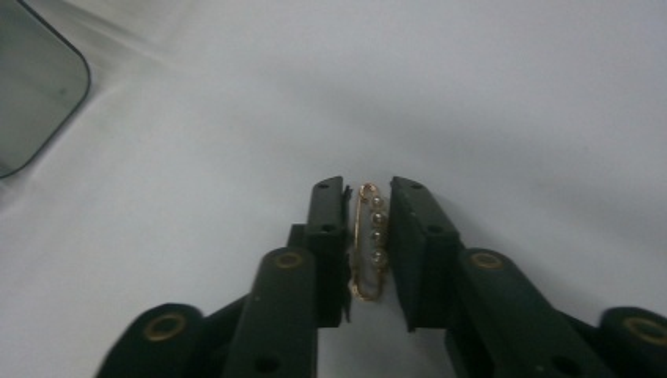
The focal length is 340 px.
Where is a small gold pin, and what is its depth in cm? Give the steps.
Position in the image: (370, 237)
Edges: (367, 299), (373, 184)
Size in pixels = sqrt((373 - 367)^2 + (299 - 184)^2) = 115 px
Real size: about 3.4 cm
Distance = focal length * real size / size in pixels = 340 * 3.4 / 115 = 10.1 cm
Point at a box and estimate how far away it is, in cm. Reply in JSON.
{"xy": [36, 87], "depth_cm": 14.8}
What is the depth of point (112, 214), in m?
0.125
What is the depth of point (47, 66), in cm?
15.2
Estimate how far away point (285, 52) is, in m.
0.140
